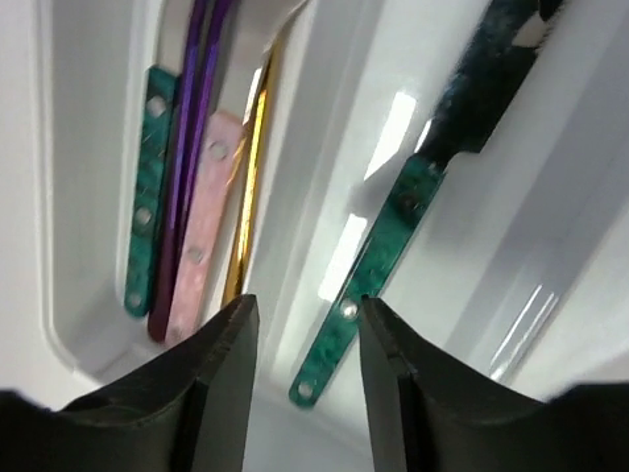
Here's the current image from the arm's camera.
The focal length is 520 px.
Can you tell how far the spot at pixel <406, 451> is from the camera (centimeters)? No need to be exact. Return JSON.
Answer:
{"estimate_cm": 8}
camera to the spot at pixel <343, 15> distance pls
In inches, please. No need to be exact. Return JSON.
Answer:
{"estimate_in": 6}
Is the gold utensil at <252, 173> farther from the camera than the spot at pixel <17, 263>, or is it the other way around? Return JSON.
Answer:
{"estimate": "spot at pixel <17, 263>"}
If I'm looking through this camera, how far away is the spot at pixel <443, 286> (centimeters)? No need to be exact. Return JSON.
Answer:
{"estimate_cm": 17}
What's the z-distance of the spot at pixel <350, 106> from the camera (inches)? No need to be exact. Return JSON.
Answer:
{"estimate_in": 6}
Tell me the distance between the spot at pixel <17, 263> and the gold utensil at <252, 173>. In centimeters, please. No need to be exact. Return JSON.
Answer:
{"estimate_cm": 18}
